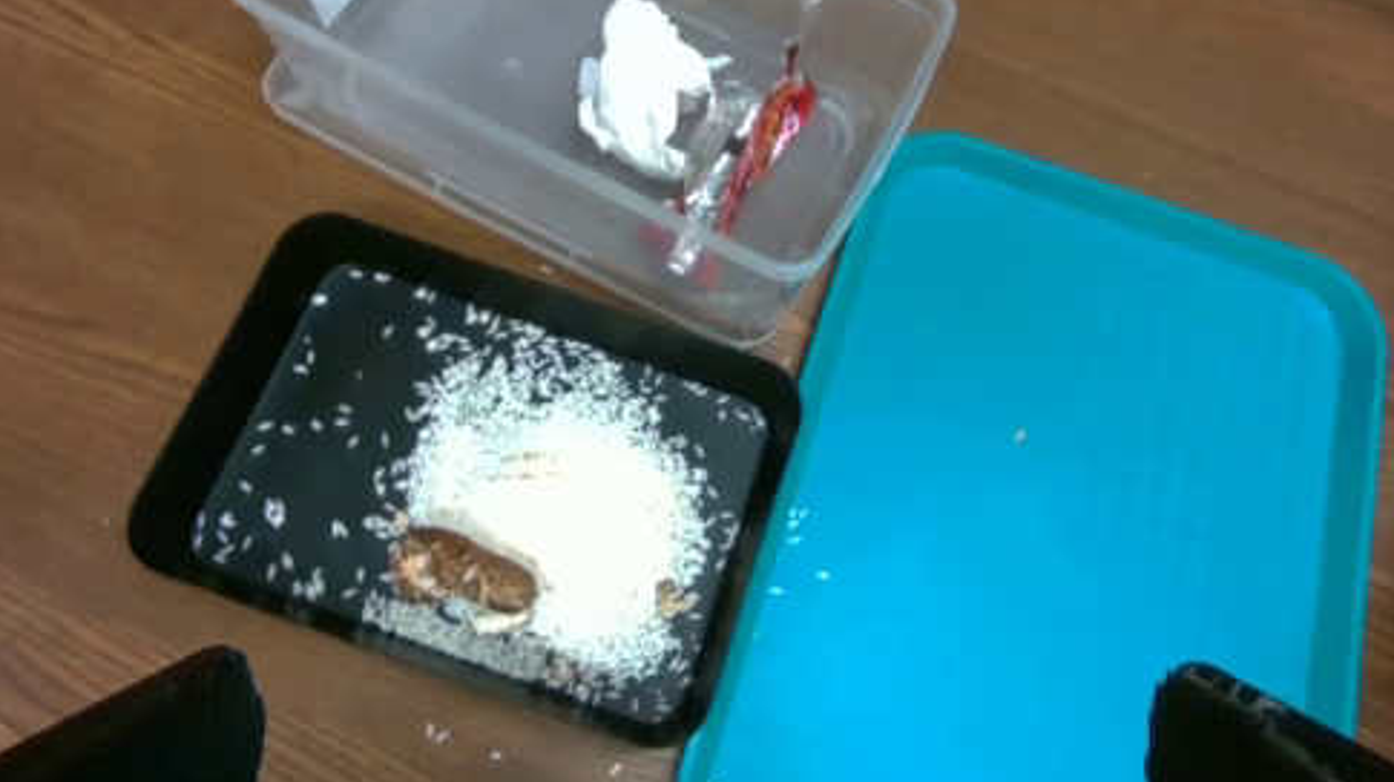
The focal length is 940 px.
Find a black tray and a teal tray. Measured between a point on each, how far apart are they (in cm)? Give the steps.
Black tray: at (366, 357), depth: about 46.8 cm
Teal tray: at (1082, 478), depth: about 48.6 cm
Difference across the image: about 37.2 cm
Depth difference = 48.6 - 46.8 = 1.8 cm
Distance = sqrt(difference across the image^2 + depth difference^2) = sqrt(37.2^2 + 1.8^2) = 37.2 cm
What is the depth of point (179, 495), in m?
0.436
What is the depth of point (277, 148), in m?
0.503
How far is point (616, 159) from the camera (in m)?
0.516
